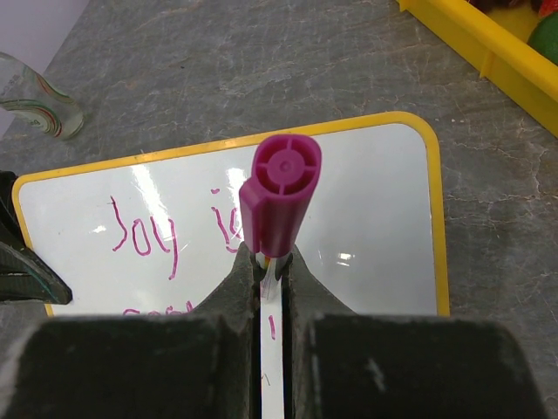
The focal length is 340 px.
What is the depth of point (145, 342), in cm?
3.2
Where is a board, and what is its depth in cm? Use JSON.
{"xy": [140, 231], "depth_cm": 23.0}
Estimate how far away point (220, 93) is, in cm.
43.1
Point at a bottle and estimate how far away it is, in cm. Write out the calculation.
Location: (28, 95)
Endpoints: (23, 119), (45, 81)
Apparent size = √((45 − 23)² + (119 − 81)²) = 44 px
True size ≈ 6.0 cm
Depth = focal length × true size / apparent size = 340 × 6.0 / 44 = 46.4 cm
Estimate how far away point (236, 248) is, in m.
0.209
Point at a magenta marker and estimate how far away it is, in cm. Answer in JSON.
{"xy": [275, 195], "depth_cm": 6.0}
